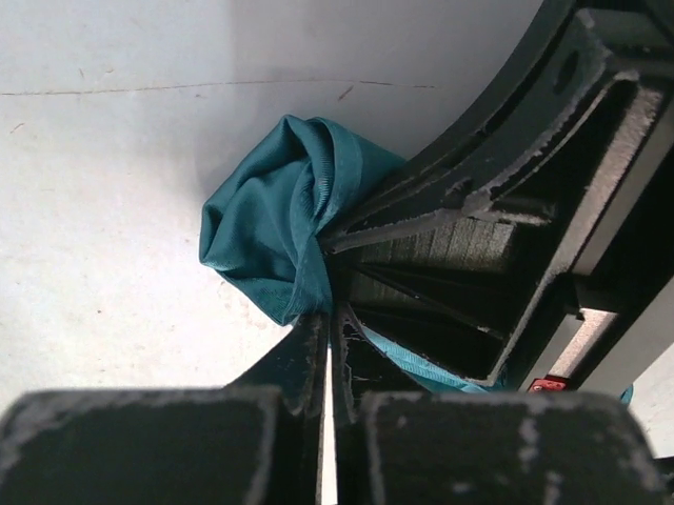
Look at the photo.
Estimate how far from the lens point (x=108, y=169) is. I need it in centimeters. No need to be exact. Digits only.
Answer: 14
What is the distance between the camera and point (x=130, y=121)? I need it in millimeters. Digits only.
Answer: 132
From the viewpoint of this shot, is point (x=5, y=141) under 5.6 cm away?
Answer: No
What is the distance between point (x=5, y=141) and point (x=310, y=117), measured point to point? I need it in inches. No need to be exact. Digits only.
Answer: 3
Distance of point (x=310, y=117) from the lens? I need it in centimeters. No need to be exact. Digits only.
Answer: 14
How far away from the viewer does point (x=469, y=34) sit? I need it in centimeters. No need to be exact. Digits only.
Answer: 13
